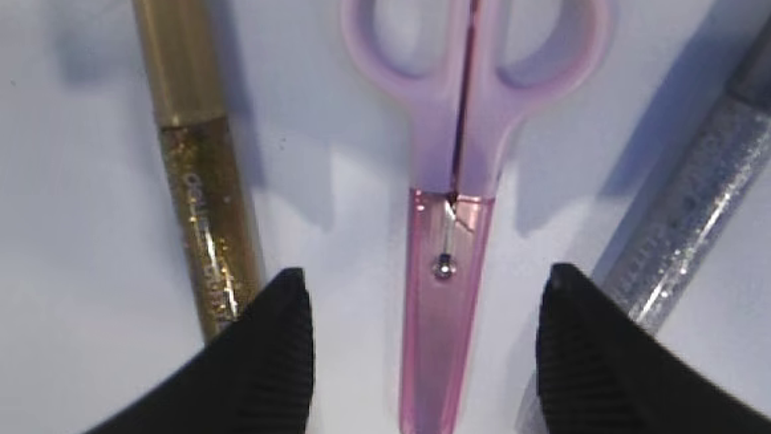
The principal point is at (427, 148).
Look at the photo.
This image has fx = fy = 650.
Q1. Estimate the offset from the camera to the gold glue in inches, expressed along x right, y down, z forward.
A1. (-1.9, 0.3, 5.4)

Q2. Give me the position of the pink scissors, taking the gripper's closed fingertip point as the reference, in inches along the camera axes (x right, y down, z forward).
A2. (0.3, -0.9, 0.8)

